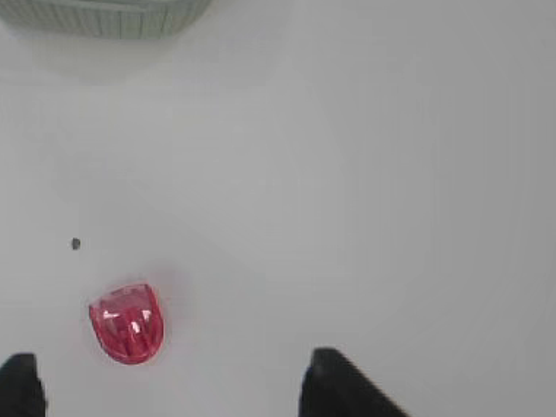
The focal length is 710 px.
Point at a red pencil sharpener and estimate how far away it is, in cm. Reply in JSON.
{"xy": [130, 325], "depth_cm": 38.0}
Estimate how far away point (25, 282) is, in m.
0.397
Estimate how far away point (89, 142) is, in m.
0.407
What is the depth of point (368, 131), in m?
0.415
